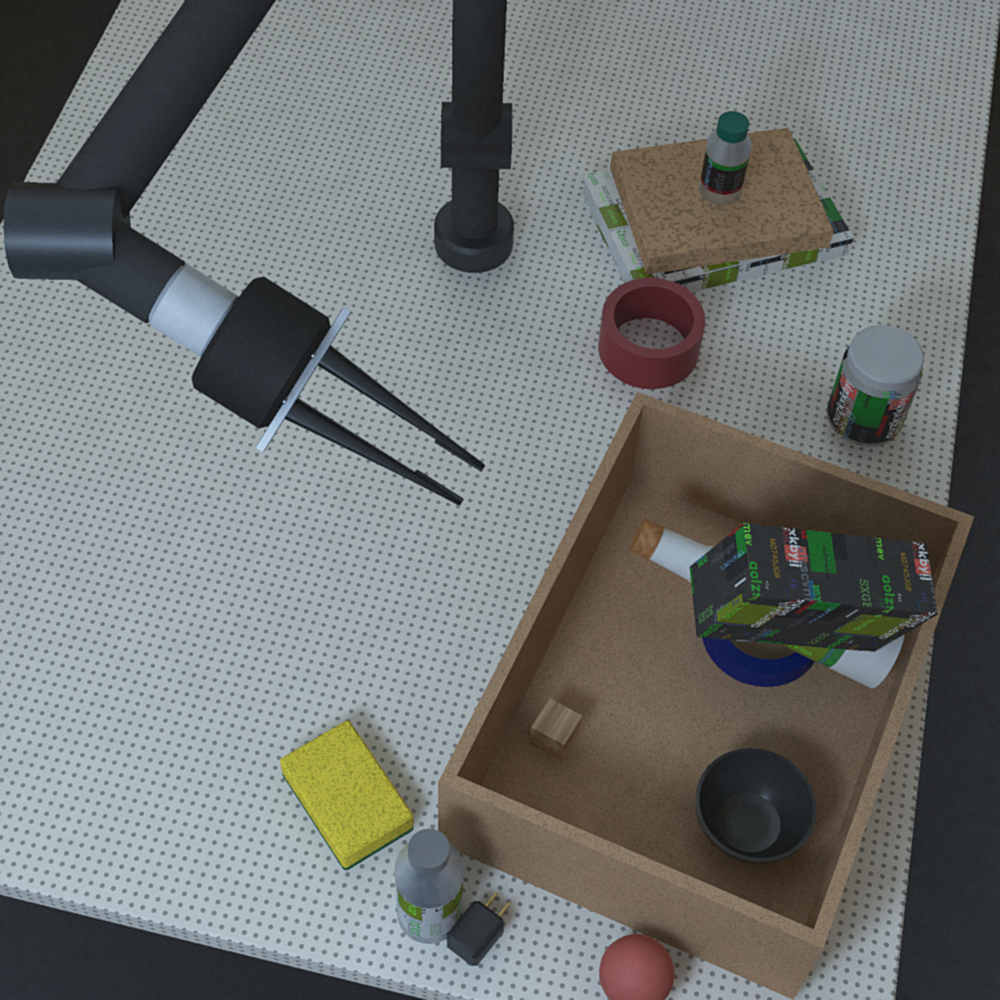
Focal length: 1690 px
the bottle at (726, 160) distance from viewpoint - 162 cm
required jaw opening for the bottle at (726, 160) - 4 cm
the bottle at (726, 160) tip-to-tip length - 10 cm
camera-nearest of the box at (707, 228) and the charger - the charger
